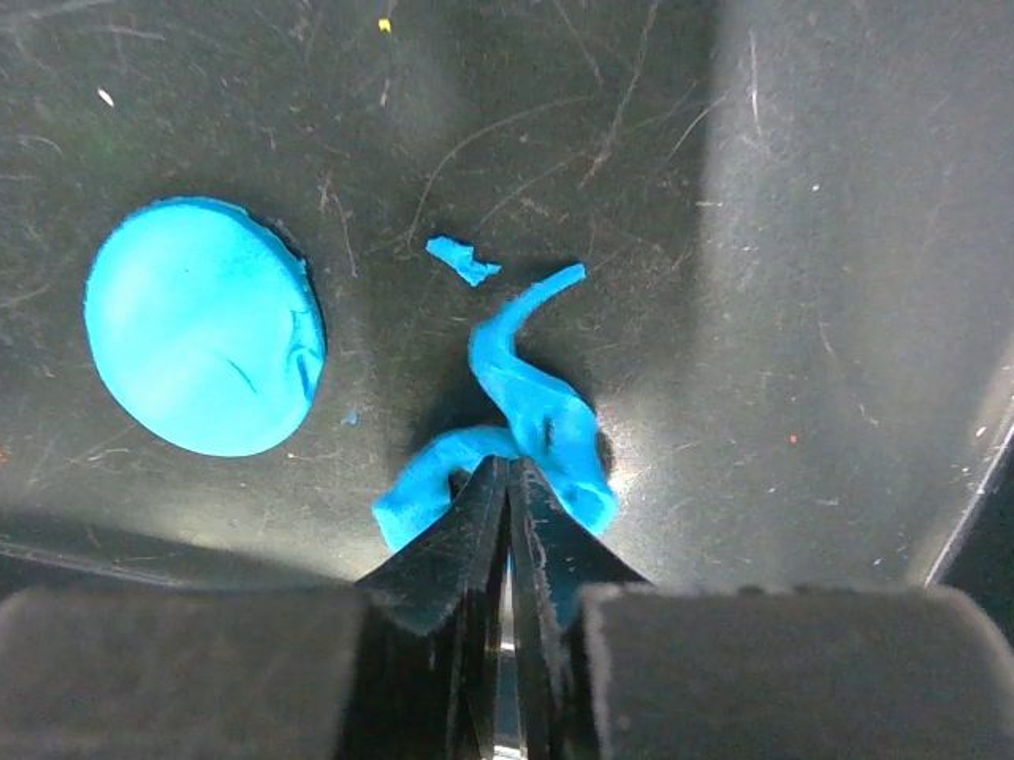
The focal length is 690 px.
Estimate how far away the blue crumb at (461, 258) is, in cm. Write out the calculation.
Physical span ≈ 1.5 cm
Opposite edges: (431, 238), (487, 276)
Apparent span = √((487 - 431)² + (276 - 238)²) = 68 px
Depth = focal length · physical span / apparent span = 690 · 1.5 / 68 = 15.2 cm
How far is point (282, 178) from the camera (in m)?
0.154
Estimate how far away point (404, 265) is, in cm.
16.0
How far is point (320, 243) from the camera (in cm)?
16.0
